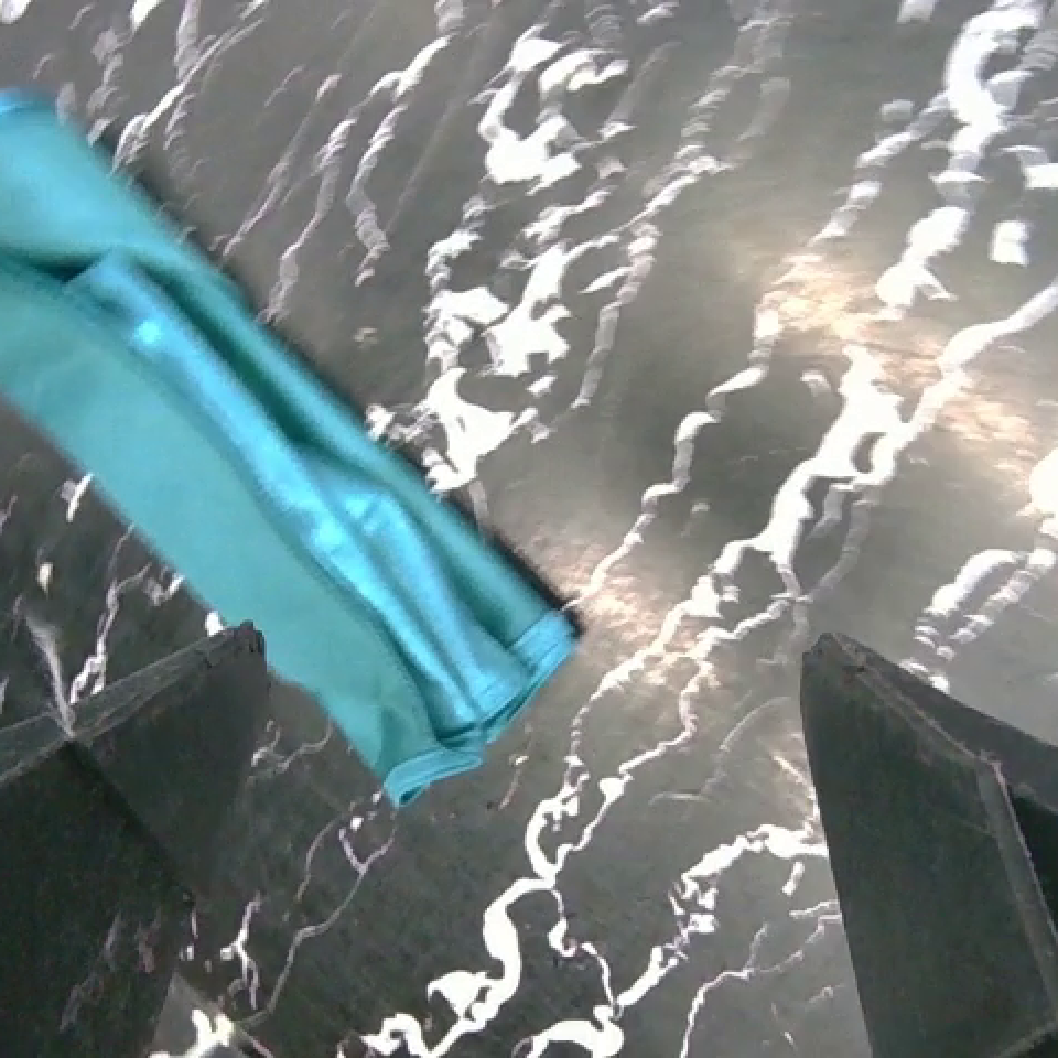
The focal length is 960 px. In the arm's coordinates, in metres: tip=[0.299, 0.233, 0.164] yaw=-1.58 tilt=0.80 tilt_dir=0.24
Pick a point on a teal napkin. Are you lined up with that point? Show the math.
Teal napkin: pixel (58, 292)
Spot straight below the gripper: (668, 543)
Gap right in the image ≈ -0.186 m
Gap up in the image ≈ 0.079 m
Image right, in the arm's axes = (cos(yaw), sin(yaw)) = (cos(-1.58), sin(-1.58)) = (-0.009, -1.000)
Image up, in the arm's axes = (-sin(yaw), cos(yaw)) = (1.000, -0.009)
Move = gap right * image right + gap up * image up = -0.186 * (-0.009, -1.000) + 0.079 * (1.000, -0.009) = (0.081, 0.185) m
Target = tip + move = (0.299, 0.233) + (0.081, 0.185) = (0.380, 0.418) m
Distance to move = sqrt(0.081^2 + 0.185^2) = 0.202 m
Lined up (within 0.02 m)? 0.202 >= 0.02, so no
